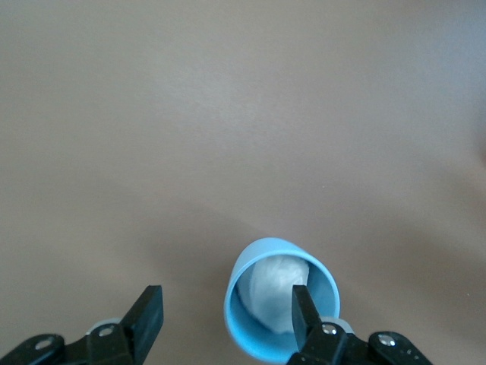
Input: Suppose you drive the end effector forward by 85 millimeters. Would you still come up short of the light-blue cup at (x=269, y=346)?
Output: No
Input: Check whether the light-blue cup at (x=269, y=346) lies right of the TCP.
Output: Yes
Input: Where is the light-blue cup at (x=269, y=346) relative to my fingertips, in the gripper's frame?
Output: Right 28 millimeters, then down 59 millimeters, then forward 45 millimeters
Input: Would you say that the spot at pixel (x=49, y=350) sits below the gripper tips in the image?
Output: Yes
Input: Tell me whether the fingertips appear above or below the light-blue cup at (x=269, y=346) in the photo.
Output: Above
